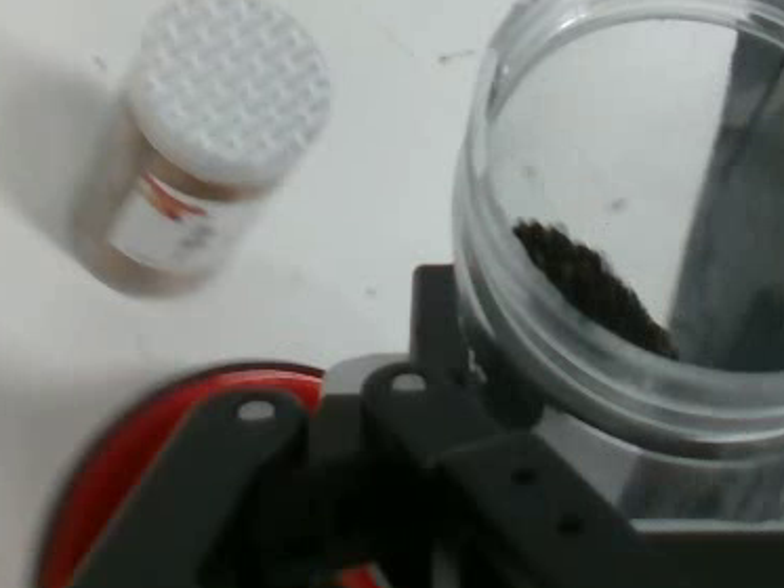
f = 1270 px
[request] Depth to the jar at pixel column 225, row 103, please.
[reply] 39.8 centimeters
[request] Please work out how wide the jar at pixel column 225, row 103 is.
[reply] 5.6 centimeters
